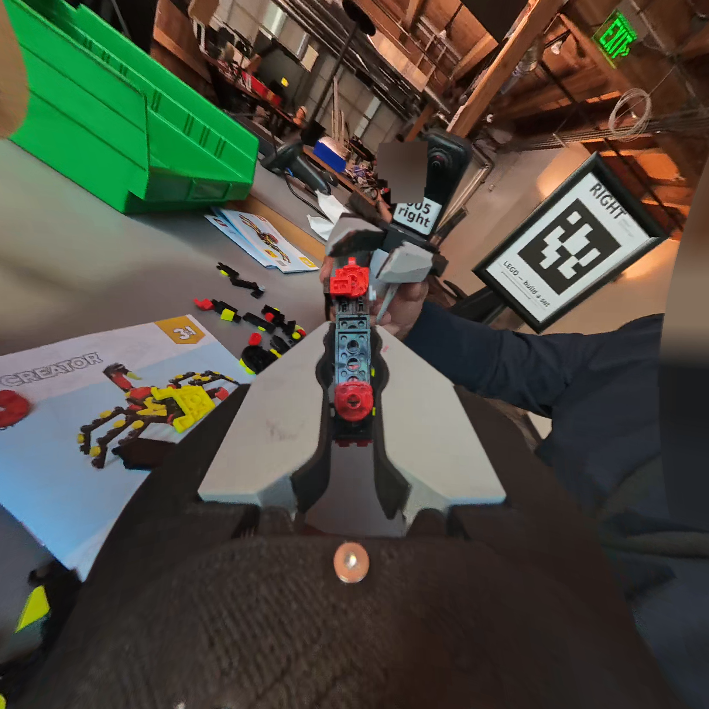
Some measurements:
So how far is point (235, 68) from point (621, 530)?
A) 81 in
B) 55 in
C) 120 in
D) 176 in

D

the depth at point (261, 257)?
A) 8 in
B) 26 in
C) 5 in
D) 15 in

D

Depth check: which is nearer the camera, point (600, 321) or point (527, 208)?
A) point (600, 321)
B) point (527, 208)

A

Depth to point (621, 530), please.
A) 6 in
B) 10 in

B

